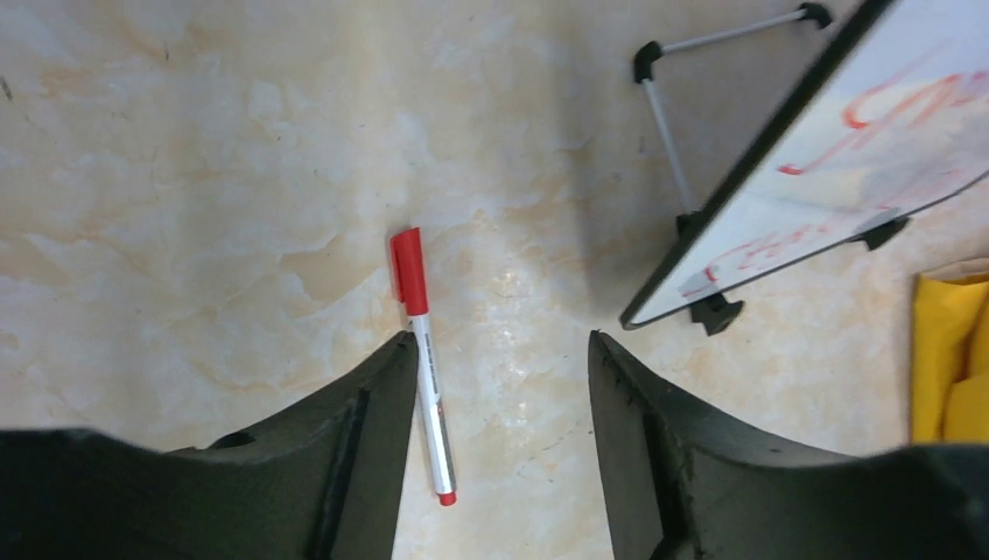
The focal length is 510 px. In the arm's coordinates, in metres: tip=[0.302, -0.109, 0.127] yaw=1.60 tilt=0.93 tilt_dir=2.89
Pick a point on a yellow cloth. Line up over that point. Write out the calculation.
Yellow cloth: at (953, 286)
Spot straight below the gripper: (429, 322)
Error right in the image ≈ 0.396 m
Error up in the image ≈ 0.017 m
Image right, in the arm's axes = (cos(yaw), sin(yaw)) = (cos(1.60), sin(1.60)) = (-0.029, 1.000)
Image up, in the arm's axes = (-sin(yaw), cos(yaw)) = (-1.000, -0.029)
Move = error right × image right + error up × image up = 0.396 × (-0.029, 1.000) + 0.017 × (-1.000, -0.029) = (-0.028, 0.396) m
Target = tip + move = (0.302, -0.109) + (-0.028, 0.396) = (0.274, 0.287) m
Distance to move = √((-0.028)² + 0.396²) = 0.397 m
Already lined up (within 0.02 m)? 0.397 ≥ 0.02, so no
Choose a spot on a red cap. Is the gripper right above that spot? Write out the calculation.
Red cap: at (406, 245)
Spot straight below the gripper: (429, 322)
Error right in the image ≈ -0.012 m
Error up in the image ≈ 0.036 m
Image right, in the arm's axes = (cos(yaw), sin(yaw)) = (cos(1.60), sin(1.60)) = (-0.029, 1.000)
Image up, in the arm's axes = (-sin(yaw), cos(yaw)) = (-1.000, -0.029)
Move = error right × image right + error up × image up = -0.012 × (-0.029, 1.000) + 0.036 × (-1.000, -0.029) = (-0.036, -0.013) m
Target = tip + move = (0.302, -0.109) + (-0.036, -0.013) = (0.266, -0.122) m
Distance to move = √((-0.036)² + (-0.013)²) = 0.038 m
Lined up (within 0.02 m)? 0.038 ≥ 0.02, so no
